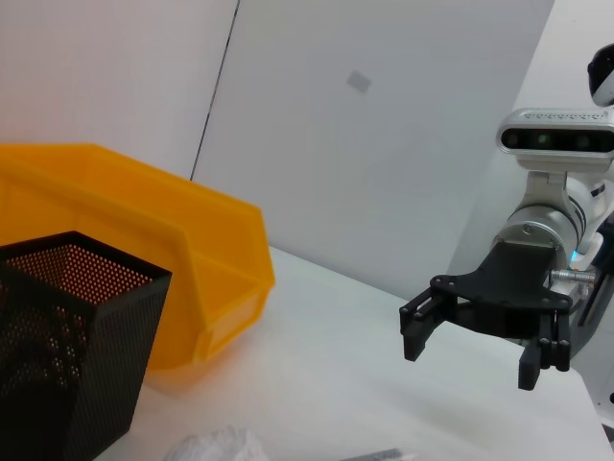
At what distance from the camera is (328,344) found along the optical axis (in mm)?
583

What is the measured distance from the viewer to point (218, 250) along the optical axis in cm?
52.2

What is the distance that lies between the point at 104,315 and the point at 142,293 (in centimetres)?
3.1

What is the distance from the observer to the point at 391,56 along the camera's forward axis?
30.47 inches

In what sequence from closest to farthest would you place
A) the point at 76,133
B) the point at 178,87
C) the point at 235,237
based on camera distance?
1. the point at 235,237
2. the point at 76,133
3. the point at 178,87

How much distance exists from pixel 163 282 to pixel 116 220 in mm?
98

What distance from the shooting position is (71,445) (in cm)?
30.0

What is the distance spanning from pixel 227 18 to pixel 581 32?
5.726 ft

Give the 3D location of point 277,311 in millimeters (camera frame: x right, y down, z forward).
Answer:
(-24, 84, 622)

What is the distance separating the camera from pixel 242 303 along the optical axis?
0.461 metres

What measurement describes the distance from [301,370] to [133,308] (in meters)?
0.235

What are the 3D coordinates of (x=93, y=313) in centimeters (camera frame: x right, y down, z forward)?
(-9.8, 3.8, 27.7)

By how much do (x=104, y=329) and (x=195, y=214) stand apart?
241 mm

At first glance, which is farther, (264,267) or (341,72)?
(341,72)

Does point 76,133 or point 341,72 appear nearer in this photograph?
point 76,133

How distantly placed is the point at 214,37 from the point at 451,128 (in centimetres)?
33.8

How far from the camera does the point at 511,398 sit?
0.593 meters

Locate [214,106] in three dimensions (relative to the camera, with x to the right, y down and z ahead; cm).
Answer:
(-12.5, -18.4, 84.9)

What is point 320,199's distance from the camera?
0.829 metres

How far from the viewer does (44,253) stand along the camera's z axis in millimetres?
338

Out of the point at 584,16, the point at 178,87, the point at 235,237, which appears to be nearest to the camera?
the point at 235,237

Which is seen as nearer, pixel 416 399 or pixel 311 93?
pixel 416 399

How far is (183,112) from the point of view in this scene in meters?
0.788
